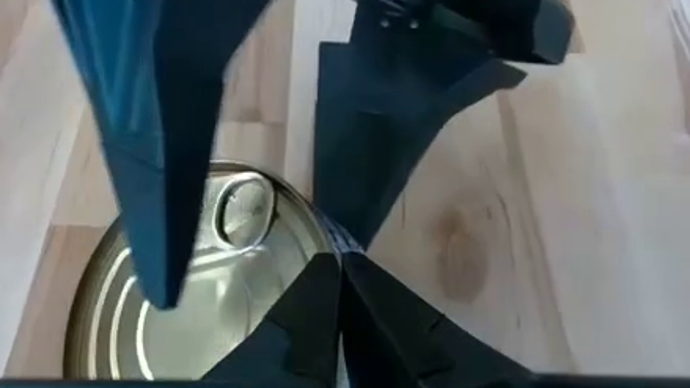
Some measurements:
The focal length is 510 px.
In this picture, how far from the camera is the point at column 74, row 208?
187 mm
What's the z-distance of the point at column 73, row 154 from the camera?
198 mm
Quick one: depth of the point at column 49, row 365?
159 mm
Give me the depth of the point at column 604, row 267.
188 mm
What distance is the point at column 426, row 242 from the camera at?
189 mm
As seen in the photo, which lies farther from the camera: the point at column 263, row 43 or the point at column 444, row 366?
the point at column 263, row 43
